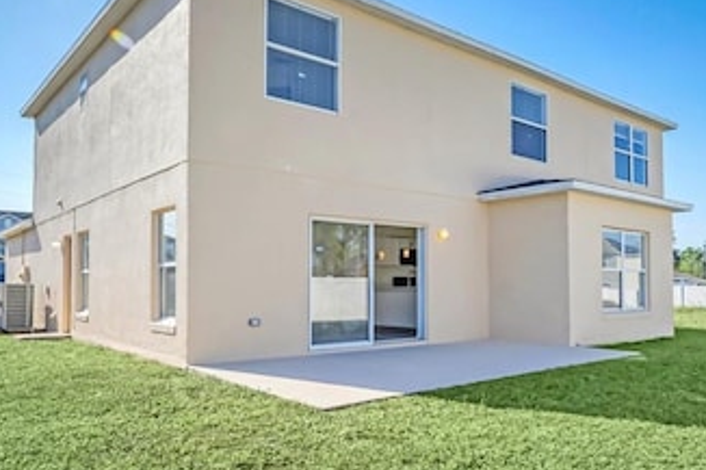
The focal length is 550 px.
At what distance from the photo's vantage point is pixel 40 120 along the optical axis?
617 inches

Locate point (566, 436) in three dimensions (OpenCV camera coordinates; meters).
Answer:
(1.64, 1.55, 3.99)

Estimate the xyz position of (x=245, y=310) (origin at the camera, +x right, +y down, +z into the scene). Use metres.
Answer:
(-1.48, 1.09, 7.85)

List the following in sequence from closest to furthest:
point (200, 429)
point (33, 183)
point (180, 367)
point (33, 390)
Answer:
point (200, 429), point (33, 390), point (180, 367), point (33, 183)

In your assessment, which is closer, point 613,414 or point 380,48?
point 613,414

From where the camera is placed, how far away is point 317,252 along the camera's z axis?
28.3 feet

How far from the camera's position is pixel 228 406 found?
16.9ft

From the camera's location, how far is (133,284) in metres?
9.31

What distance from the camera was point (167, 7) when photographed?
8.44m

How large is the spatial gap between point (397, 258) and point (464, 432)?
648 cm

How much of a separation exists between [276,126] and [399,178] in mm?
2382

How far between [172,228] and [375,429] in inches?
207

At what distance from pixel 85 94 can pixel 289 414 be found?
9818 mm

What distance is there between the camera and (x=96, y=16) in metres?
10.3

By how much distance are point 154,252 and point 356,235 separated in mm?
3152

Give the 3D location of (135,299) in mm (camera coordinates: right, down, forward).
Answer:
(-3478, 1073, 9182)

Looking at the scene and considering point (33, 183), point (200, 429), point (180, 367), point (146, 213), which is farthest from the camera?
point (33, 183)

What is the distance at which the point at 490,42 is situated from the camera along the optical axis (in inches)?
421

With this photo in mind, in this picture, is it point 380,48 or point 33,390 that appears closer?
point 33,390

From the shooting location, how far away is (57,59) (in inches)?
516

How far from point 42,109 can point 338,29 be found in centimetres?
1010

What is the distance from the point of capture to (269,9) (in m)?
8.39

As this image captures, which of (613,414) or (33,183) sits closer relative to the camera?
(613,414)
